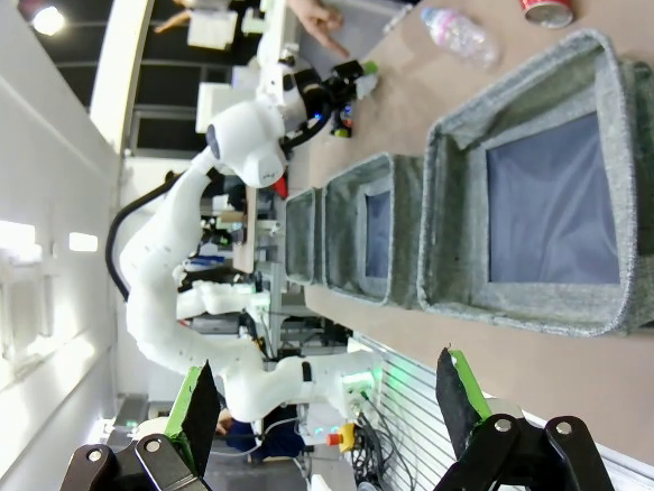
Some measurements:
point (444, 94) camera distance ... 21.9 inches
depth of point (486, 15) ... 17.9 inches
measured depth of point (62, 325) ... 131.3 inches
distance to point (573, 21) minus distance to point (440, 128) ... -5.5 inches
